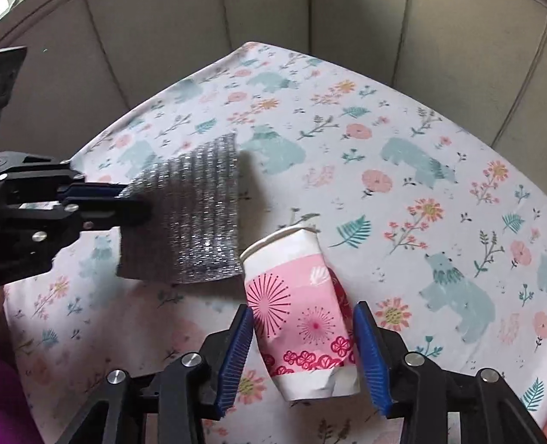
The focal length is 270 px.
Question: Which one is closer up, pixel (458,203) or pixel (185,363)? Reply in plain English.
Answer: Checking pixel (458,203) against pixel (185,363), the one with less depth is pixel (185,363).

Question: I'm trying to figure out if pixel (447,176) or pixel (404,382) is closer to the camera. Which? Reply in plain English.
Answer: In the depth comparison of pixel (447,176) and pixel (404,382), the closer one is pixel (404,382).

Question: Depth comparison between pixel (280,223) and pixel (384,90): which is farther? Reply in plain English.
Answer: In terms of distance to the camera, between pixel (280,223) and pixel (384,90) the larger belongs to pixel (384,90).

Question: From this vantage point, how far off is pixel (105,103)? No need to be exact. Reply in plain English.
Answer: The camera is separated from pixel (105,103) by 0.53 m.

